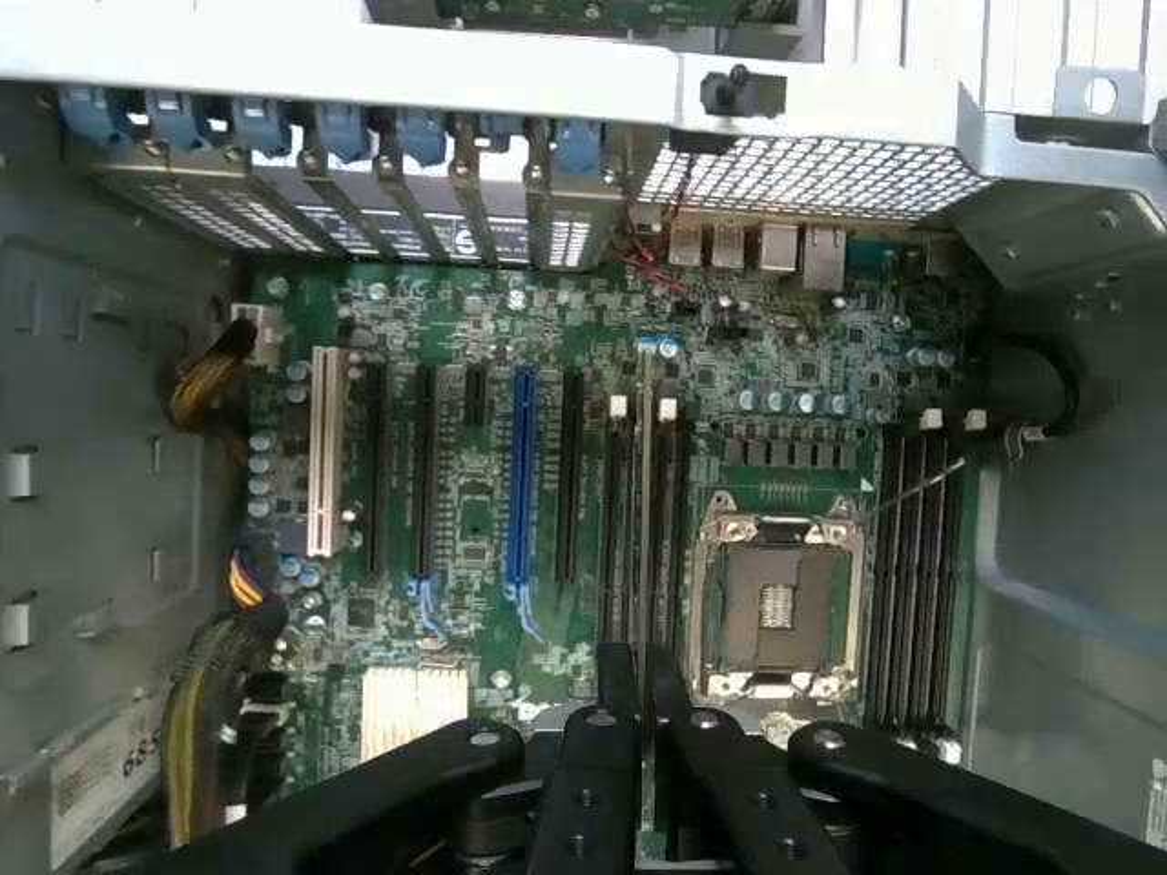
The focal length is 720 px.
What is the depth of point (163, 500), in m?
0.251
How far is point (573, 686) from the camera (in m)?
0.318
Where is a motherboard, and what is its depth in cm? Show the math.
Pixel: (513, 469)
Opposite edges: (242, 525), (884, 497)
Apparent size = √((884 - 242)² + (525 - 497)²) = 643 px
Real size ≈ 28.1 cm
Distance from the camera = focal length × real size / apparent size = 720 × 28.1 / 643 = 31.5 cm
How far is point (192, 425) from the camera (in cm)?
24.8
